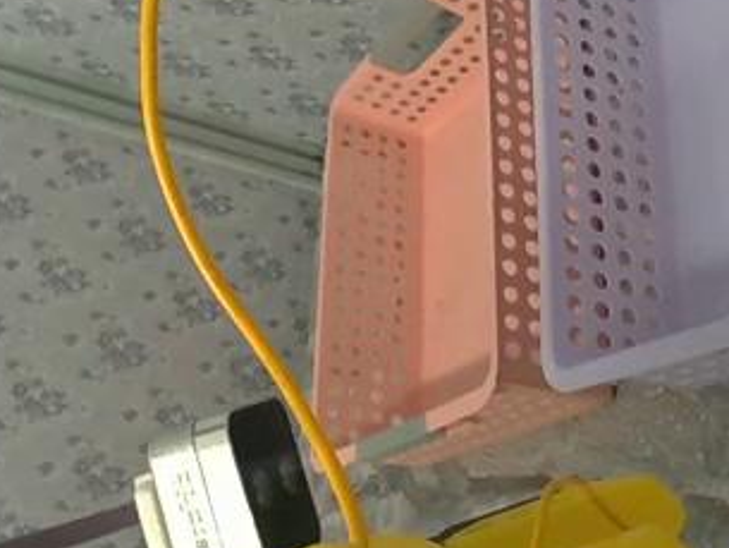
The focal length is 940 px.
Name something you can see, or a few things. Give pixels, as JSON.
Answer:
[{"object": "thin yellow cable", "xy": [149, 17]}]

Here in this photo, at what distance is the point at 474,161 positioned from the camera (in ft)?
2.20

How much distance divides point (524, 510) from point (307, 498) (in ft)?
0.21

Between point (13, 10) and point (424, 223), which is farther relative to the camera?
point (13, 10)

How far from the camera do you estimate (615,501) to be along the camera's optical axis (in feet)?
0.83

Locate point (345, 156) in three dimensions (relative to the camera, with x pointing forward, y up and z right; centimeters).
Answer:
(71.0, 9.0, -1.5)

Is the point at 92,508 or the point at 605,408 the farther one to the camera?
the point at 92,508

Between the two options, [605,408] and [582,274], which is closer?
[582,274]

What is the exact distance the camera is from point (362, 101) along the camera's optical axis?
715 millimetres

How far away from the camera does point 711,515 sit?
0.42 metres

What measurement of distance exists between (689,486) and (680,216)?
13.2 cm

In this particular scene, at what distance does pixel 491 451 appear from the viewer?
581mm

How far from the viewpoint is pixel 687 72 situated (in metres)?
0.49

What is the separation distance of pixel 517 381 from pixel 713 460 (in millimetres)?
95

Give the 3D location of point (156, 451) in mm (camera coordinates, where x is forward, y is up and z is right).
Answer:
(233, -44, -52)

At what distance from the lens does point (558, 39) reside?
1.594 feet

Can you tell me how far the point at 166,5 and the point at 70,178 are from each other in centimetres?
20.6

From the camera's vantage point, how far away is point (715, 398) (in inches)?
17.05
